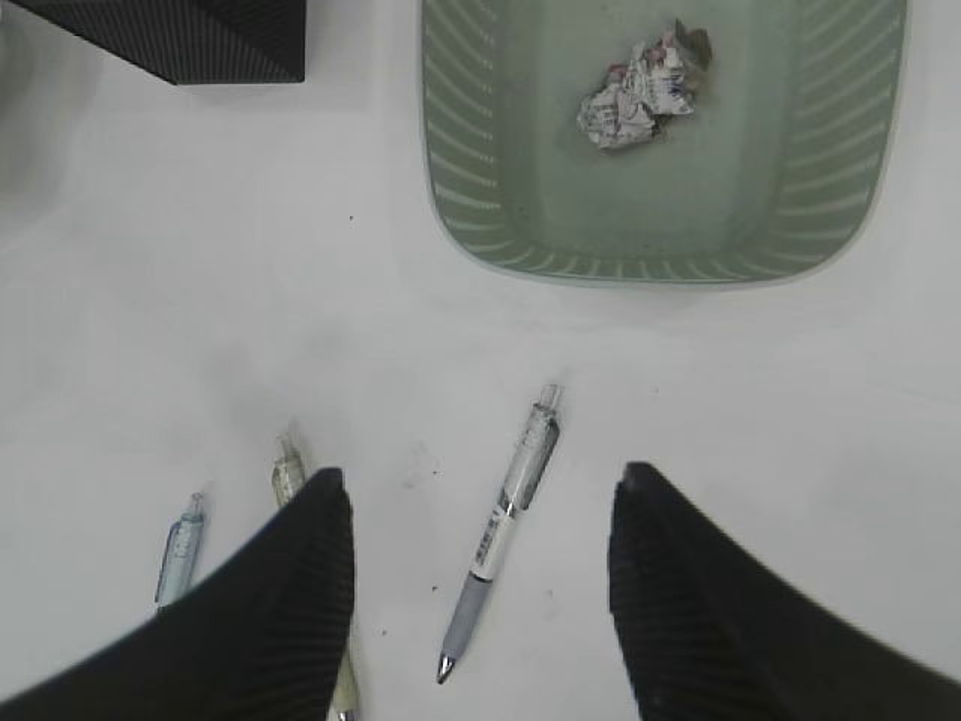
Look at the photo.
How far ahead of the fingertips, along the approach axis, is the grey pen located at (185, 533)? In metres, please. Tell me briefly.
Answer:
0.199 meters from the fingertips.
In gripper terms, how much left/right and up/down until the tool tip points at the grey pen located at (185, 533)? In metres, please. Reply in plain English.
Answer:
0.142 meters to the left and 0.172 meters down, then it's aligned.
